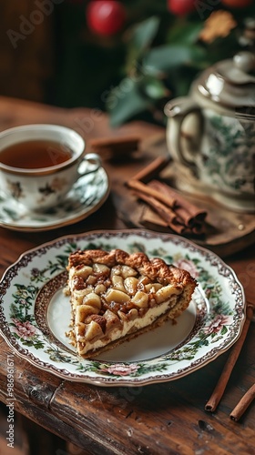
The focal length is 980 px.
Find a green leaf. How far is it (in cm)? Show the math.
Position in the image: (172, 57)
Endpoints: (143, 63), (205, 52)
Size in the image = sqrt((205 - 143)^2 + (63 - 52)^2) = 63 px
True size: about 8.5 cm
Distance from the camera = focal length * true size / size in the image = 980 * 8.5 / 63 = 132.2 cm
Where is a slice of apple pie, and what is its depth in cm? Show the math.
Position in the image: (121, 297)
Endpoints: (71, 310), (192, 278)
Size in the image = sqrt((192 - 71)^2 + (310 - 278)^2) = 125 px
True size: about 11.6 cm
Distance from the camera = focal length * true size / size in the image = 980 * 11.6 / 125 = 90.9 cm
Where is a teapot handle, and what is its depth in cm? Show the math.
Position in the image: (178, 134)
Endpoints: (181, 96), (195, 173)
Size in the image = sqrt((195 - 181)^2 + (173 - 96)^2) = 78 px
True size: about 8.6 cm
Distance from the camera = focal length * true size / size in the image = 980 * 8.6 / 78 = 108.1 cm
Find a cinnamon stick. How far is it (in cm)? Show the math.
Position in the image: (181, 205)
Endpoints: (152, 180), (202, 222)
Size in the image = sqrt((202 - 152)^2 + (222 - 180)^2) = 65 px
True size: about 7.1 cm
Distance from the camera = focal length * true size / size in the image = 980 * 7.1 / 65 = 107.0 cm
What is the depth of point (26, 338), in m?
0.88
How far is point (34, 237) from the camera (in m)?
1.04
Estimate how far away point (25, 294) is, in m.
0.93
